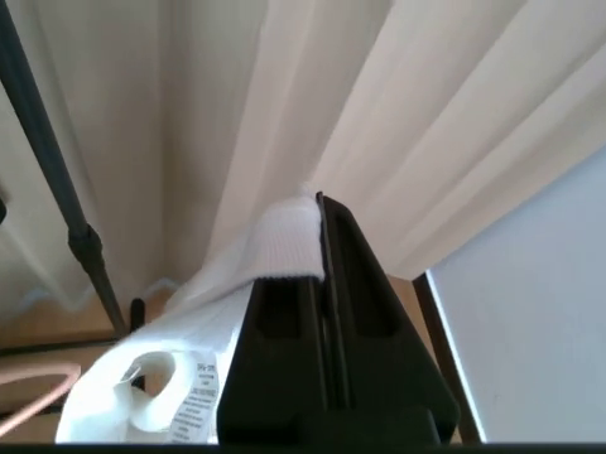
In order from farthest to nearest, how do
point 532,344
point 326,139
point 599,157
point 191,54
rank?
point 532,344 → point 599,157 → point 326,139 → point 191,54

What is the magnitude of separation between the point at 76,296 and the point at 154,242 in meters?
0.327

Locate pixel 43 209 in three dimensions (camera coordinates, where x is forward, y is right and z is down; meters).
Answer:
(0.779, -0.514, -0.033)

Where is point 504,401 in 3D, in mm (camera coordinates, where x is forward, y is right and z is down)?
(1172, 570, 496)

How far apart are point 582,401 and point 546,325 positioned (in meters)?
0.177

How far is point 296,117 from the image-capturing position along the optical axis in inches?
25.98

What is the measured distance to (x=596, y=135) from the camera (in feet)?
2.699

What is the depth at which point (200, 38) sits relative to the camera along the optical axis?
0.508 meters

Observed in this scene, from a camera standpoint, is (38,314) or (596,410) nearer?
(596,410)

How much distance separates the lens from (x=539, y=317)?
105.1cm

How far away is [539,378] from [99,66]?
1180 millimetres

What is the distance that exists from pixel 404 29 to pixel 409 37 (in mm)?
16

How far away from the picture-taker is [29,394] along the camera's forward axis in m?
1.039

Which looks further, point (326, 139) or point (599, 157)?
point (599, 157)

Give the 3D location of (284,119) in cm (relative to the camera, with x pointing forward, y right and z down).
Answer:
(66.7, -2.9, -17.5)

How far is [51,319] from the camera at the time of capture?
1138mm

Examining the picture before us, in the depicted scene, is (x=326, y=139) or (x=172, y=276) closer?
(x=326, y=139)

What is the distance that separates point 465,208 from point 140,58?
0.872 metres

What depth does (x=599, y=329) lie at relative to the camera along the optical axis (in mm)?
909

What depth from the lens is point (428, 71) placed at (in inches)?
23.30

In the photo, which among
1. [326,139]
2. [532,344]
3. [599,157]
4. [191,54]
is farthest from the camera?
[532,344]

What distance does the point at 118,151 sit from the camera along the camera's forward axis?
2.153 ft

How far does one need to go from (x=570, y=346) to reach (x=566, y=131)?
0.506 m
